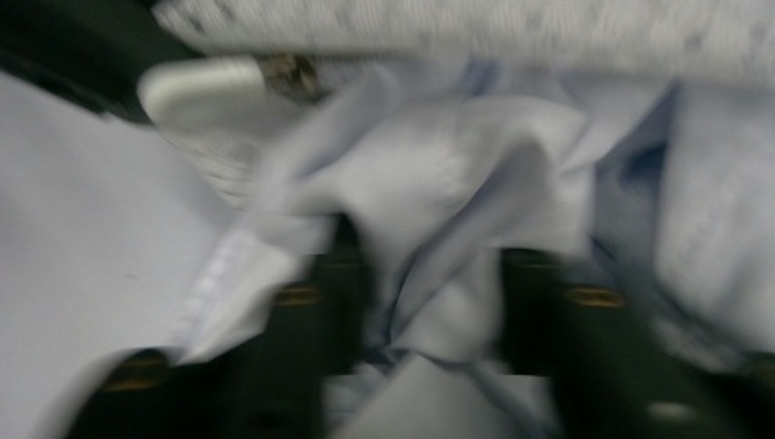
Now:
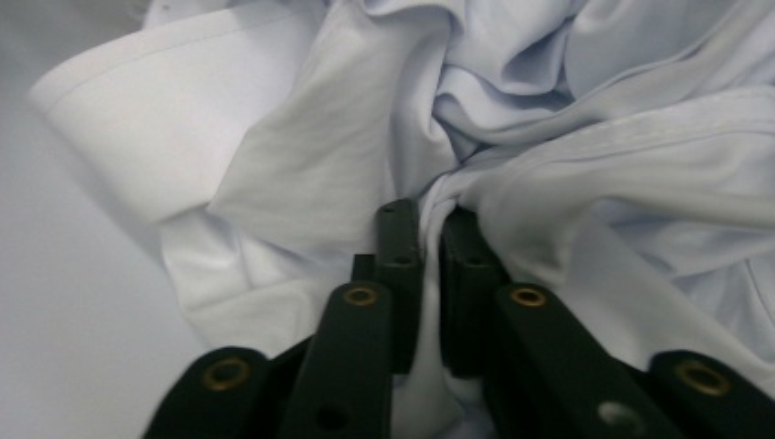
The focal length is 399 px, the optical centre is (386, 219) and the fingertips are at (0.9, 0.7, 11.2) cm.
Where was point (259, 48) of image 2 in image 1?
[278, 252]
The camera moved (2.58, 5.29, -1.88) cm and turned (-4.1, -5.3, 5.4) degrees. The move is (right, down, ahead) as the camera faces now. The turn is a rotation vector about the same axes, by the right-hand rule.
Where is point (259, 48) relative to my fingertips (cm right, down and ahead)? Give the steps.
Match in image 1: (278, 252)
Lens distortion: small
Without the rotation = (278, 252) rotated by (4.1, 5.3, -5.4) degrees = (319, 231)
Disparity in y = 231 - 48 = 183 px
Pixels from centre = 231 - 219 = 12 px
Depth = (focal length · move down - pixels from centre · move ahead) / disparity = (399 · 5.29 - 12 · (-1.88)) / 183 = (2110.71 - (-22.56)) / 183 = 2133.27 / 183 = 11.7 cm
Right of the camera = (x - centre x) · depth / focal length = (259 - 386) · 11.7 / 399 = -3.7 cm
Down from the camera = (y - centre y) · depth / focal length = (48 - 219) · 11.7 / 399 = -5.0 cm
Offset = (right, down, depth) - fingertips = (-3.7, -5.0, 11.7) - (0.9, 0.7, 11.2) = (-4.6, -5.7, 0.5) cm
Would closing now pinch that exact spot? no
